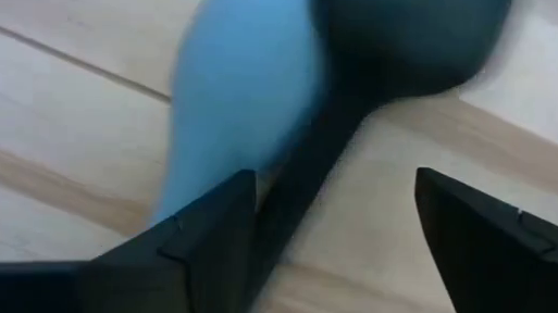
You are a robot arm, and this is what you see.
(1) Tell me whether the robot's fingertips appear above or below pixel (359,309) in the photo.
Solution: Above.
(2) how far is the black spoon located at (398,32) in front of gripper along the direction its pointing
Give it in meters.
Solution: 0.008m.
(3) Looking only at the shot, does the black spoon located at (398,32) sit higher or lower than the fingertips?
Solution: Higher.
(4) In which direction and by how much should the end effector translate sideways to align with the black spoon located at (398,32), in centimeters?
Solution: 1.5cm right.
